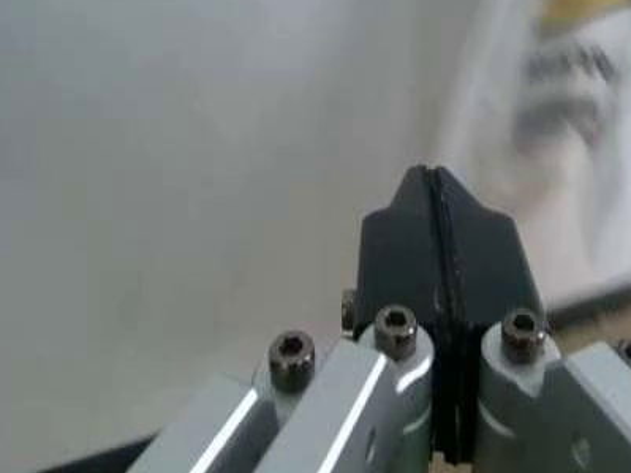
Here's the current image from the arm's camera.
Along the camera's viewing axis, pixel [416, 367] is 9.1 cm out.
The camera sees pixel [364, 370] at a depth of 8.1 cm.
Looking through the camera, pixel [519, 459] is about 9.1 cm away.
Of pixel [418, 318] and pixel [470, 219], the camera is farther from pixel [470, 219].
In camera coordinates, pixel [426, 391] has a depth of 9.3 cm.
